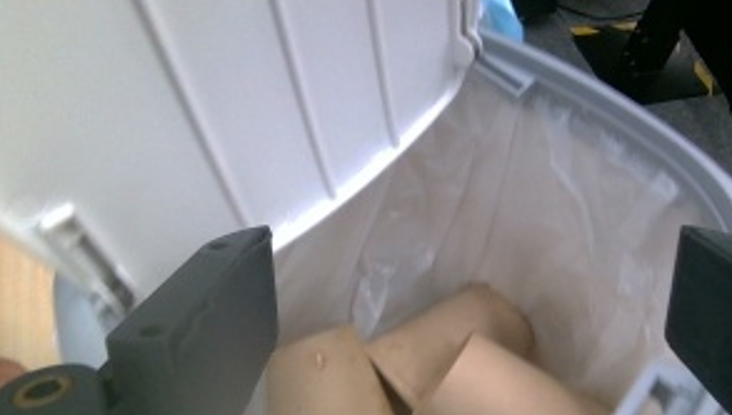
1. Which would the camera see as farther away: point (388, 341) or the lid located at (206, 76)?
Point (388, 341).
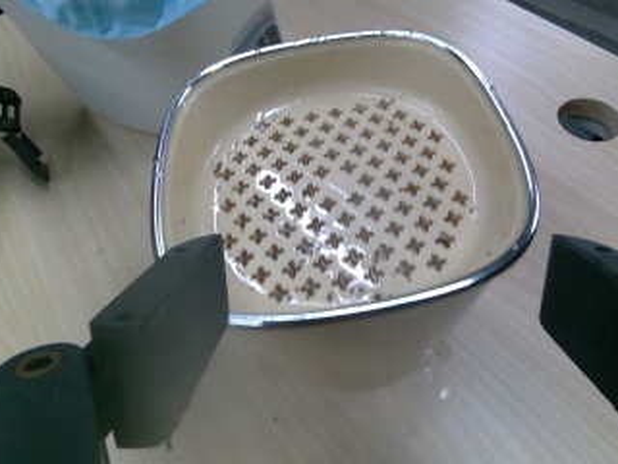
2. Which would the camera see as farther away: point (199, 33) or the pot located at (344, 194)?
Point (199, 33).
